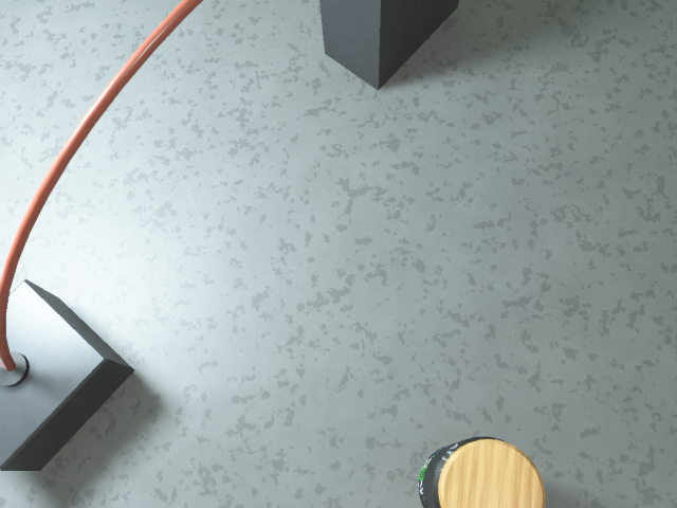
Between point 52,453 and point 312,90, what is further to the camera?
point 312,90

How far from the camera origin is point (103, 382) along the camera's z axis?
49.3cm

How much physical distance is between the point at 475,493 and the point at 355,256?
0.807 ft

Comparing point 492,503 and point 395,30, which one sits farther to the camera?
point 395,30

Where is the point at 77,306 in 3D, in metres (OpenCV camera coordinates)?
(-0.228, 0.046, 0.550)

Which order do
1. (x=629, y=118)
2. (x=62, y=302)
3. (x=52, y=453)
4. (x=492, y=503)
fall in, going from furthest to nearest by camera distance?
(x=629, y=118)
(x=62, y=302)
(x=52, y=453)
(x=492, y=503)

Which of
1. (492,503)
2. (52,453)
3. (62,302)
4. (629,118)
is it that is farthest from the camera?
(629,118)

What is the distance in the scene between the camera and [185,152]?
0.596 meters

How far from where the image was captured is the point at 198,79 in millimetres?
622

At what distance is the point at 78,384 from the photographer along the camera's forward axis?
0.466 meters

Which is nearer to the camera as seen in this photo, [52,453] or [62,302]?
[52,453]

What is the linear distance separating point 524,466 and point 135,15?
1.860ft

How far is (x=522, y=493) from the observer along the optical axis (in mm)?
357

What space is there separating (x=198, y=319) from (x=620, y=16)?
504mm

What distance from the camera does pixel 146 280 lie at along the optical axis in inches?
21.86

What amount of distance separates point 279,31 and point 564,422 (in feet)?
1.489

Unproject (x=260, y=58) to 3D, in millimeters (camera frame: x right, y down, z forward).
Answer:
(-78, -195, 627)

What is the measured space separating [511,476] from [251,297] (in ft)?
0.888

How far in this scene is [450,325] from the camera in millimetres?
530

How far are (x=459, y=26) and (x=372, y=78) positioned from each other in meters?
0.113

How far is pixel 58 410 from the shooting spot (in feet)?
1.517

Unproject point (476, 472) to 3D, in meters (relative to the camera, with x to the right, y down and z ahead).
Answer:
(0.079, 0.126, 0.361)

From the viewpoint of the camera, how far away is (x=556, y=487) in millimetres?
485
